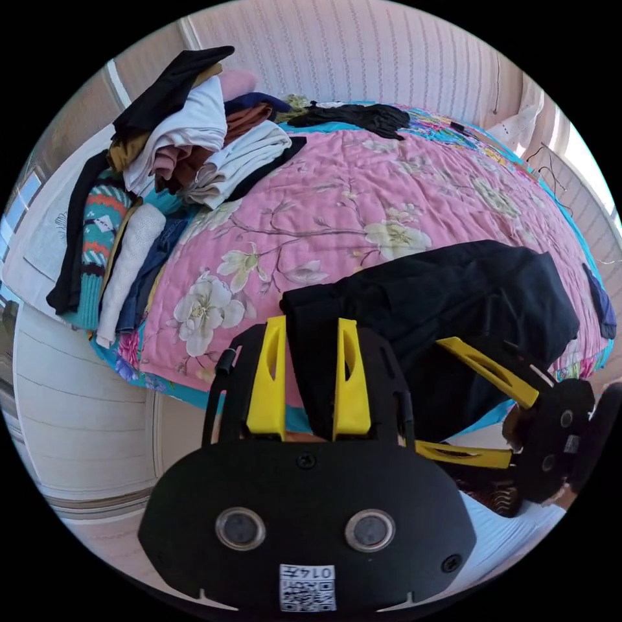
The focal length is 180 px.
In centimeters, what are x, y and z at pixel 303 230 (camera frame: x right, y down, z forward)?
(-1.8, -16.6, 32.5)

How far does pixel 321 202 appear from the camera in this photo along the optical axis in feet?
1.15

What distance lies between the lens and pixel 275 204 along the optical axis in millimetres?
379

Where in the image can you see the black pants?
(447, 304)

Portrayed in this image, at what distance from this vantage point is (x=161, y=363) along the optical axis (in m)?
0.29

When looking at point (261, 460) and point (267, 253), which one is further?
point (267, 253)

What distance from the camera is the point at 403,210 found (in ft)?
1.05

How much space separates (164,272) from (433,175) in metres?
0.81

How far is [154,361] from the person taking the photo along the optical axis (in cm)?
29.7

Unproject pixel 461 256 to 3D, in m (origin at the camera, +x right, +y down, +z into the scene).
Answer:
(0.264, -0.108, 0.250)

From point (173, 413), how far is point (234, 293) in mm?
1356

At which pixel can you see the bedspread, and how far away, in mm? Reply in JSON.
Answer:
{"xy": [362, 194], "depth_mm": 351}

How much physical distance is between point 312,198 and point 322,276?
215mm

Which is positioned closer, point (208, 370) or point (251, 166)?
point (208, 370)

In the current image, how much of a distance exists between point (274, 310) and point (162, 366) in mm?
273

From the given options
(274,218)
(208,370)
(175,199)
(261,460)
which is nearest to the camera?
(261,460)

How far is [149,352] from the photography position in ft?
0.98

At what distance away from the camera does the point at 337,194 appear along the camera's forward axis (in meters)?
0.36

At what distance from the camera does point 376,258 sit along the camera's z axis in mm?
290
